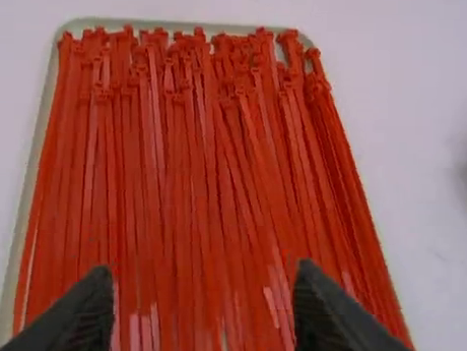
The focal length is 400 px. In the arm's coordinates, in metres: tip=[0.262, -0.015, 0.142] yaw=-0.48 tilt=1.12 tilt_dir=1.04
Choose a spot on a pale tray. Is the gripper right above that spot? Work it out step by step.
Pale tray: at (39, 136)
Spot straight below the gripper: below the image
Offset right in the image ≈ -0.114 m
Offset up in the image ≈ 0.164 m
Image right, in the arm's axes = (cos(yaw), sin(yaw)) = (cos(-0.48), sin(-0.48)) = (0.887, -0.462)
Image up, in the arm's axes = (-sin(yaw), cos(yaw)) = (0.462, 0.887)
Move = offset right * image right + offset up * image up = -0.114 * (0.887, -0.462) + 0.164 * (0.462, 0.887) = (-0.025, 0.198) m
Goal = tip + move = (0.262, -0.015) + (-0.025, 0.198) = (0.237, 0.183) m
Length of the move = sqrt((-0.025)^2 + 0.198^2) = 0.200 m
Lined up (within 0.02 m)? 0.200 >= 0.02, so no
